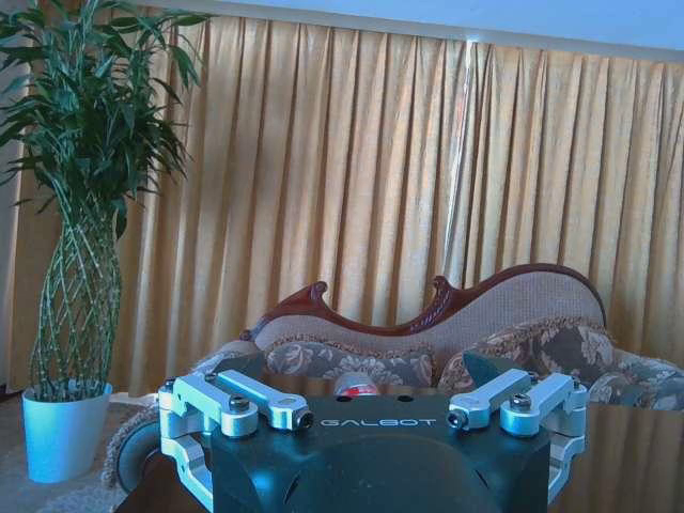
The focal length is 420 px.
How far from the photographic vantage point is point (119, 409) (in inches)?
92.66

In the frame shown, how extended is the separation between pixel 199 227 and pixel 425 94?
1.54m

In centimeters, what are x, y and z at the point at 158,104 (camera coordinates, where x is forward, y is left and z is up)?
(242.6, 107.5, 91.8)

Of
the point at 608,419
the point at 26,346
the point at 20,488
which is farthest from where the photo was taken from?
the point at 26,346

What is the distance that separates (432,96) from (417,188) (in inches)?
21.55

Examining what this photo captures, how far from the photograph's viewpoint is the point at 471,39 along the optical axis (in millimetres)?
2437

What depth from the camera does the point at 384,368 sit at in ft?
5.59

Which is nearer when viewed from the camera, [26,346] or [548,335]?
[548,335]

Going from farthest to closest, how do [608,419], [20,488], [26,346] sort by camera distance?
[26,346]
[20,488]
[608,419]

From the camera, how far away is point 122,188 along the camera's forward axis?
179.7 cm

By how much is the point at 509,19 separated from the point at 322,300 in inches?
67.08

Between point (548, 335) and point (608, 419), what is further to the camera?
point (548, 335)

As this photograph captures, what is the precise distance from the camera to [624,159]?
252.3 centimetres

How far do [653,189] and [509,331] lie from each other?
1.59 m

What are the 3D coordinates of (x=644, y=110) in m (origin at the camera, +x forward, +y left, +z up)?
(2.541, -1.834, 0.925)

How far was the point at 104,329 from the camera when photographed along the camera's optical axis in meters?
1.83

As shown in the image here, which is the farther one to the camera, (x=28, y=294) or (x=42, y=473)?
(x=28, y=294)

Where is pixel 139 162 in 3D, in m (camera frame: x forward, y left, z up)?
(1.782, 0.871, 0.423)

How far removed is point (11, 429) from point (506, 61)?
11.028 feet

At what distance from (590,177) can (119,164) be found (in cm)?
254.9

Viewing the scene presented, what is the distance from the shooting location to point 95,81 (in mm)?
1633

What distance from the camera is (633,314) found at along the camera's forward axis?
252.0 centimetres

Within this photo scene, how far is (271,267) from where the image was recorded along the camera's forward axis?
2.49 m
